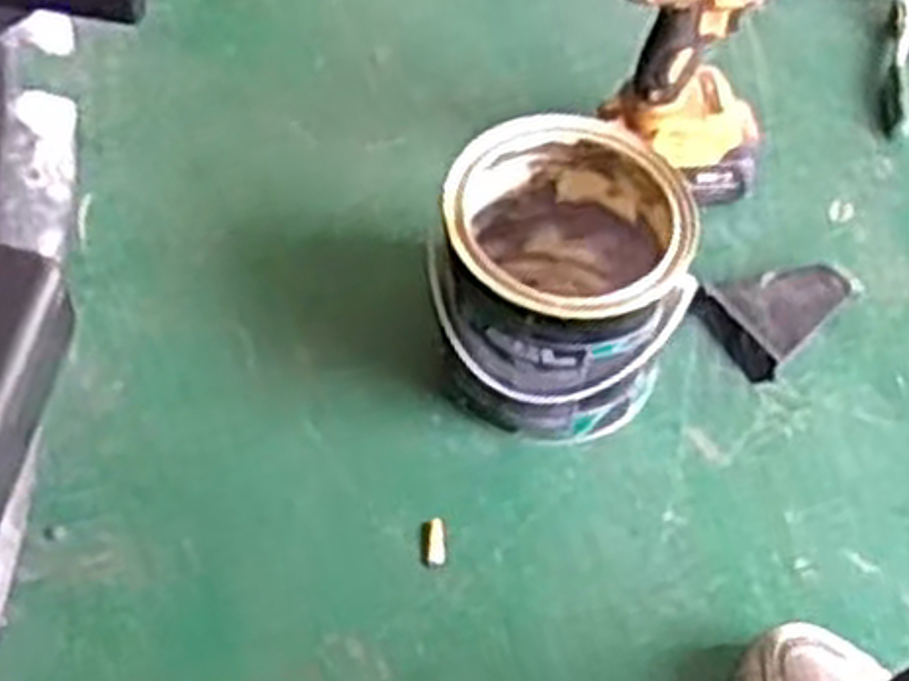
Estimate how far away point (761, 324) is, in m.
1.09
